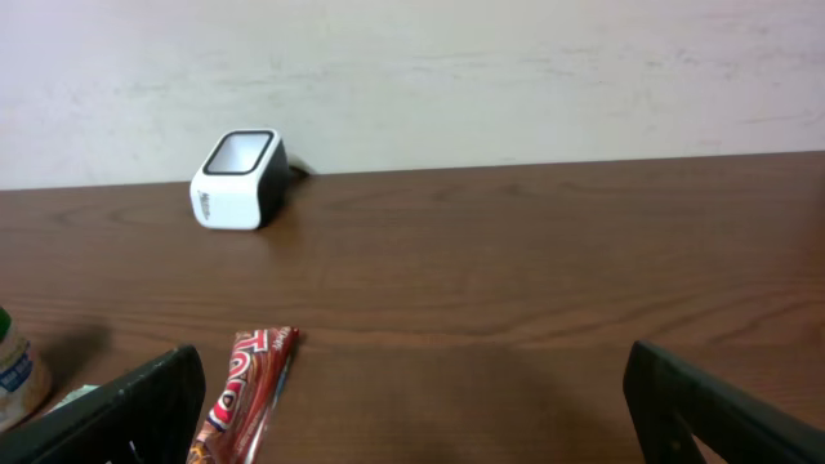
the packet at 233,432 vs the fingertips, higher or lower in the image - lower
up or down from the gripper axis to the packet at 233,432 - down
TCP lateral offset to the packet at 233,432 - 4.3 in left
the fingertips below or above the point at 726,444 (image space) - above
